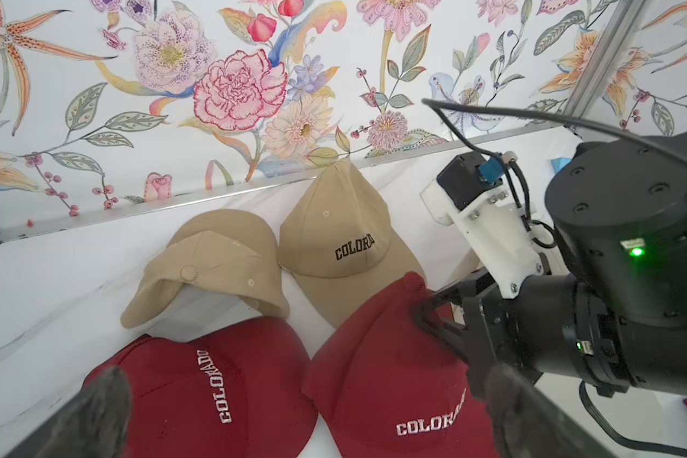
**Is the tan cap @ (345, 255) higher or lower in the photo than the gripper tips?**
higher

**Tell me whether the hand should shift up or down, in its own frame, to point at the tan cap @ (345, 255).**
down

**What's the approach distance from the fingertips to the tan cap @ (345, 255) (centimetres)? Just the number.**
33.7

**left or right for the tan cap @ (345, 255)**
right

